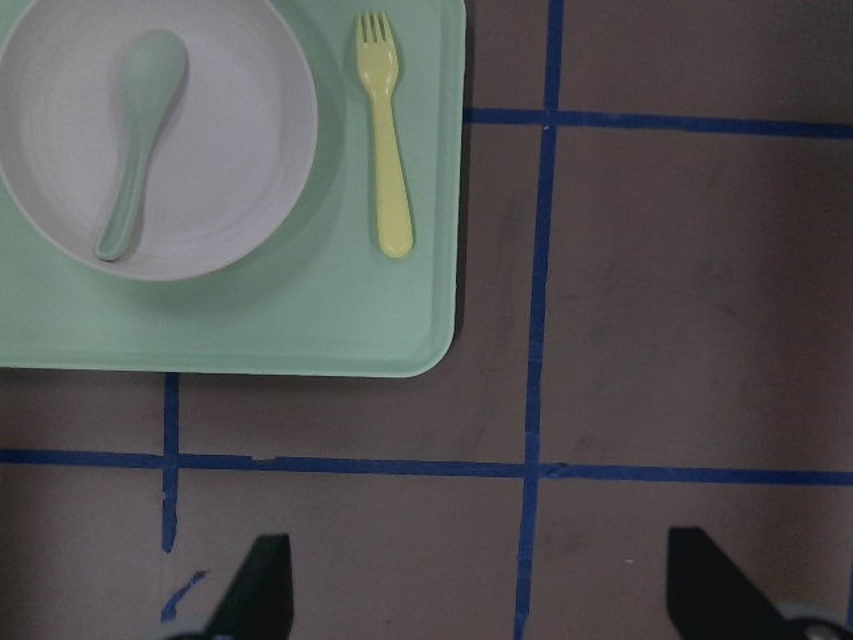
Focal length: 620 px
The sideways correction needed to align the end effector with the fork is forty-nine millimetres to the left.
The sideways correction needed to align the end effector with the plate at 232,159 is one hundred forty-two millimetres to the left.
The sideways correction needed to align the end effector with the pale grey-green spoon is one hundred eighty-seven millimetres to the left.
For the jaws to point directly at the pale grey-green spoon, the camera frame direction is up.
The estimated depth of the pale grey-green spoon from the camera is three hundred ninety millimetres.
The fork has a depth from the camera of three hundred ninety-four millimetres.
